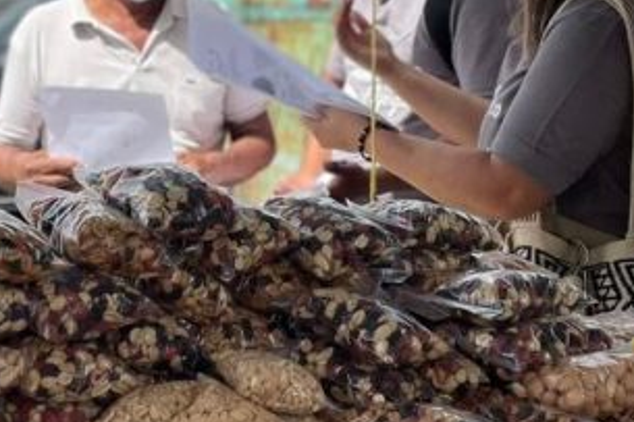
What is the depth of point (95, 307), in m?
1.754
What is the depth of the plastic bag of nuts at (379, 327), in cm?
184.6
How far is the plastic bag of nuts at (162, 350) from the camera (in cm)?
178.7
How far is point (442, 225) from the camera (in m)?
2.064
